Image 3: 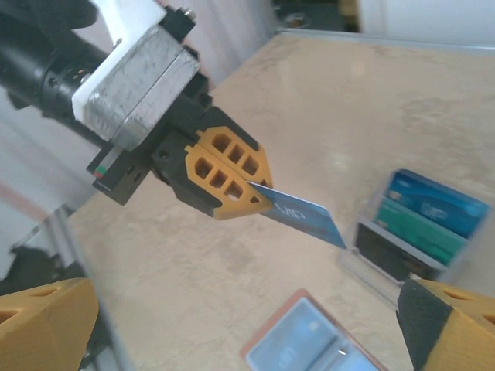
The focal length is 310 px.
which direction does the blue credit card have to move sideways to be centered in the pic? Left
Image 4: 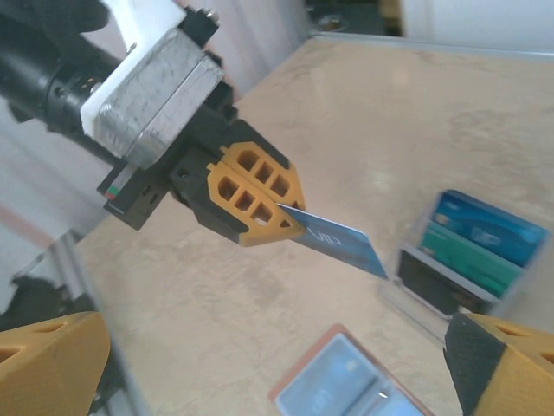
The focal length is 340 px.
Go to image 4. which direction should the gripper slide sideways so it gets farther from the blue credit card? Left
